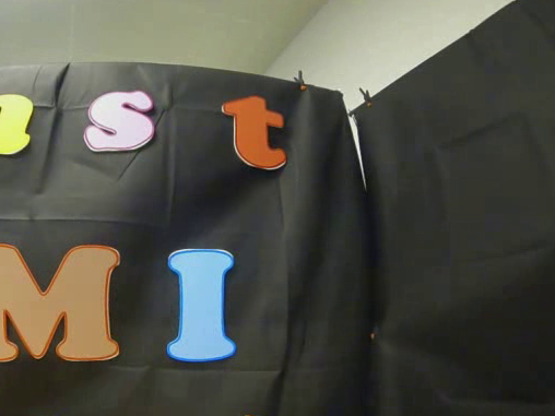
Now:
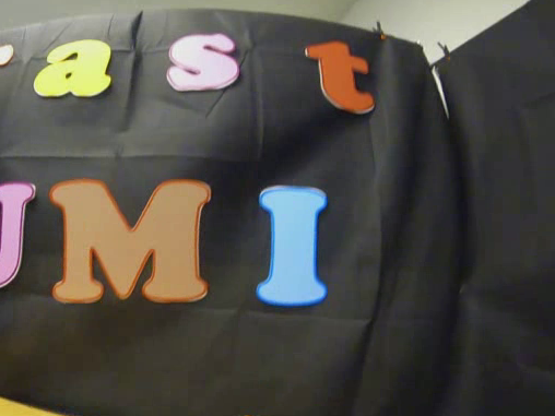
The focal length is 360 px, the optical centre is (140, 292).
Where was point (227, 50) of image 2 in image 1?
[145, 109]
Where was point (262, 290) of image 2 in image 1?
[172, 349]
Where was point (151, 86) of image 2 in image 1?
[68, 146]
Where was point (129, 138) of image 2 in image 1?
[43, 200]
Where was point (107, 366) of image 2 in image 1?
out of view
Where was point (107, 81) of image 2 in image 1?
[26, 139]
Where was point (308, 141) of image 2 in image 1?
[218, 200]
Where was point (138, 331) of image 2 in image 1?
[54, 387]
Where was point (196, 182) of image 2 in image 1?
[105, 248]
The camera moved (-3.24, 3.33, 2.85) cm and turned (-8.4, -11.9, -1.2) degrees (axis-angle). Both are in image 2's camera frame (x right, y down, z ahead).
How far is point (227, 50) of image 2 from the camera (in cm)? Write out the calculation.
In image 1: (145, 109)
Lens distortion: too large to triangulate
Estimated depth: about 72.8 cm
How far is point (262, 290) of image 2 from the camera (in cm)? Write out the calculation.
In image 1: (172, 349)
Lens distortion: too large to triangulate
Estimated depth: about 72.3 cm
